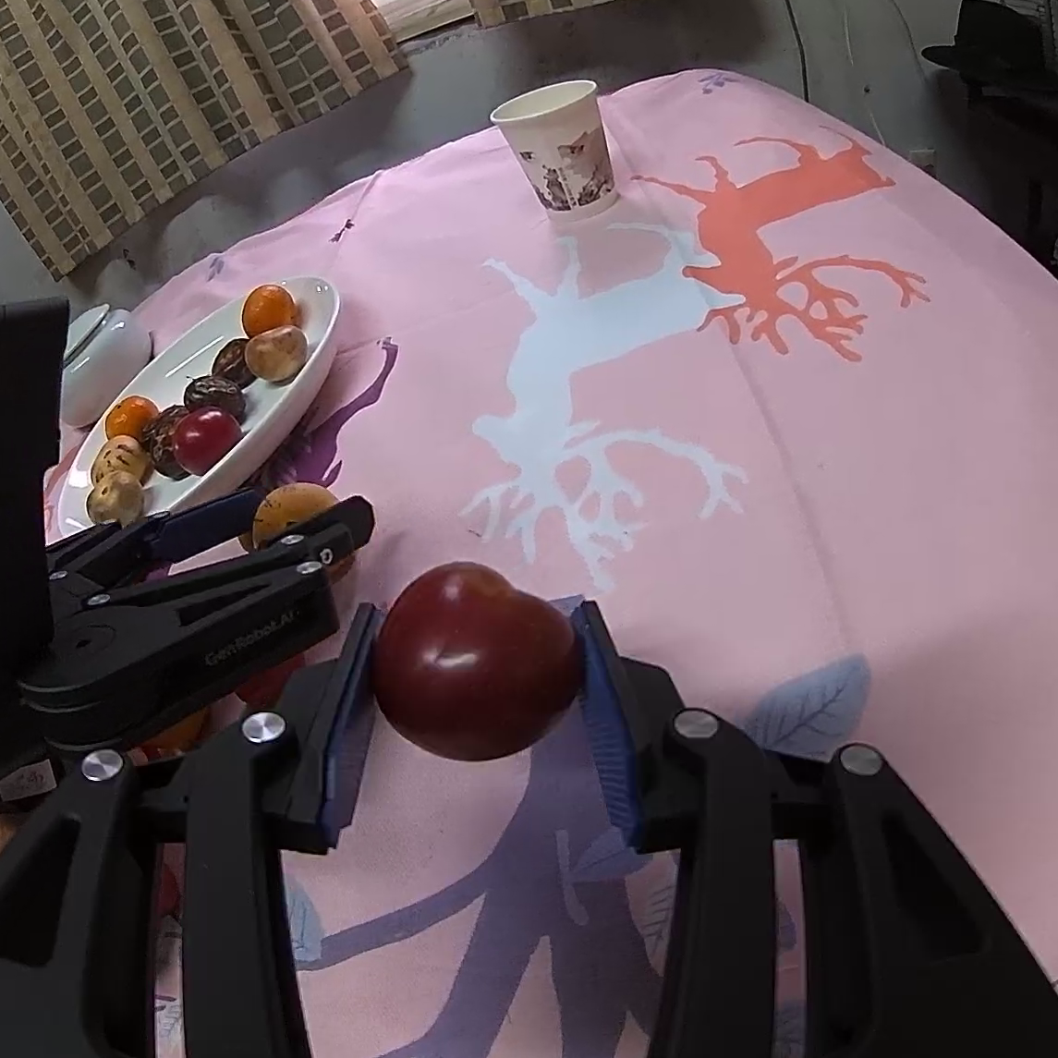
- camera depth of the dark red plum at <475, 661>: 0.10 meters
- the dark red plum at <475, 661> width (real): 0.04 meters
